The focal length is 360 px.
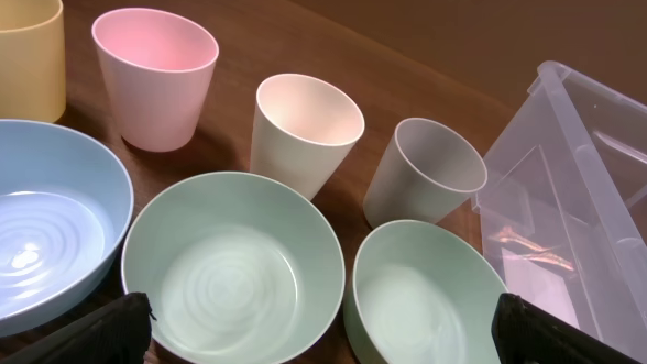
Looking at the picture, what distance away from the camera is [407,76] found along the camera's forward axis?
20.66 inches

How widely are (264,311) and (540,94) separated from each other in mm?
285

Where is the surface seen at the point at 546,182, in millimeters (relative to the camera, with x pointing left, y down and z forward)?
(-170, 0, 270)

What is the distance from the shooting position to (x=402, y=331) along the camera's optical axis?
0.810 feet

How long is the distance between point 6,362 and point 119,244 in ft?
0.42

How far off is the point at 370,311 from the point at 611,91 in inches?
12.21

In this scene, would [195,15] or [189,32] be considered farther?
[195,15]

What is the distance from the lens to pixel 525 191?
29.6 centimetres

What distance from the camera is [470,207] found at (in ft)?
1.21

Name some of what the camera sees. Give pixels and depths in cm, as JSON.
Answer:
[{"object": "pastel plastic cups", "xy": [152, 75], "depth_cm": 21.6}]

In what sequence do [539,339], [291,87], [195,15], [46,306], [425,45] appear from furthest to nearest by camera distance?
[425,45] > [195,15] > [291,87] > [46,306] > [539,339]

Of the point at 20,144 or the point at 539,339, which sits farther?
the point at 20,144

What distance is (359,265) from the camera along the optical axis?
230 millimetres

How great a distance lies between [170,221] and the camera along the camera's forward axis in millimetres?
212

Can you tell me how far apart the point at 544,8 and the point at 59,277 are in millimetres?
615

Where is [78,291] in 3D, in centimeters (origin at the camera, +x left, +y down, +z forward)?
(11.8, 5.3, 17.0)

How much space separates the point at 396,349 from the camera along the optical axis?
23.8 cm

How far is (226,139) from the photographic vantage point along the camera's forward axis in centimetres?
31.7
